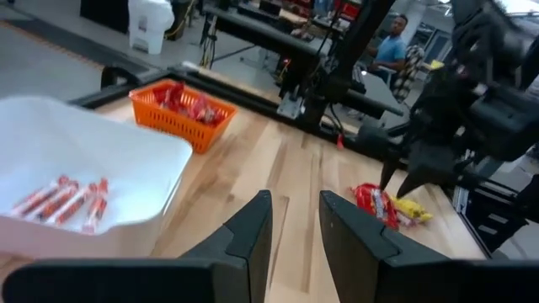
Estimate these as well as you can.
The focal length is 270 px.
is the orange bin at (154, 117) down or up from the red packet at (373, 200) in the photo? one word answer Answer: Up.
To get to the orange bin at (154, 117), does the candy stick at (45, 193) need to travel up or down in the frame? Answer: Up.
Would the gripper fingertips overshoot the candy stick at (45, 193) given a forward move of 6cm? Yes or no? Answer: No.
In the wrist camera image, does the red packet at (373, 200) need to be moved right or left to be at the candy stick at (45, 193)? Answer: Left.
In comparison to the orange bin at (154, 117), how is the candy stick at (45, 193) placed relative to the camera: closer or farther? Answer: Closer.
